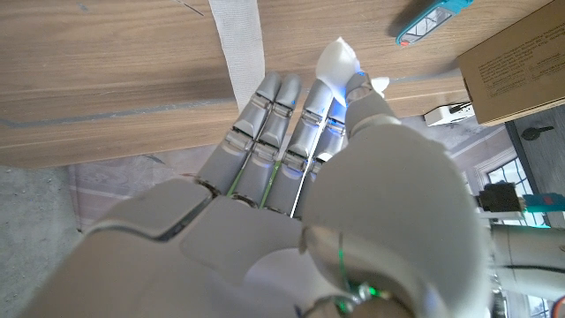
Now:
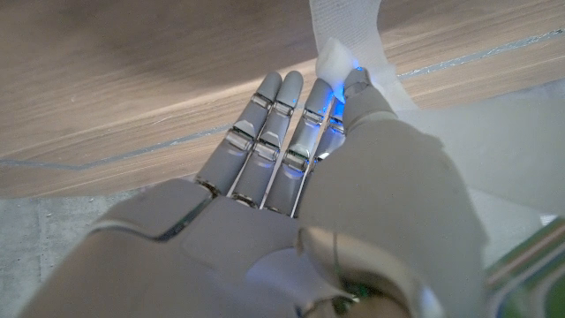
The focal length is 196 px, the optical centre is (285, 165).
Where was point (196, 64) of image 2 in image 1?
[135, 60]
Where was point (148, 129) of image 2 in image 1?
[94, 98]
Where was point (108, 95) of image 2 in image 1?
[71, 67]
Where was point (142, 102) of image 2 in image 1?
[94, 76]
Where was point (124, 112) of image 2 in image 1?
[78, 81]
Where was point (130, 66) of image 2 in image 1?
[92, 53]
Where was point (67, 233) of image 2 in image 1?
out of view
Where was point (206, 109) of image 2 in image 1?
[141, 90]
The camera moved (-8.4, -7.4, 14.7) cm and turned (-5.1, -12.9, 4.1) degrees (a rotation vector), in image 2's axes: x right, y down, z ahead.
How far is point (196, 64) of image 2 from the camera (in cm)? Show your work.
Match in image 1: (135, 60)
Lens distortion: small, but non-square pixels can throw off triangulation
Depth by eye ≈ 15.0 cm
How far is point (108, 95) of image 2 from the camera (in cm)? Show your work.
Match in image 1: (71, 67)
Lens distortion: small, but non-square pixels can throw off triangulation
Depth by eye ≈ 16.1 cm
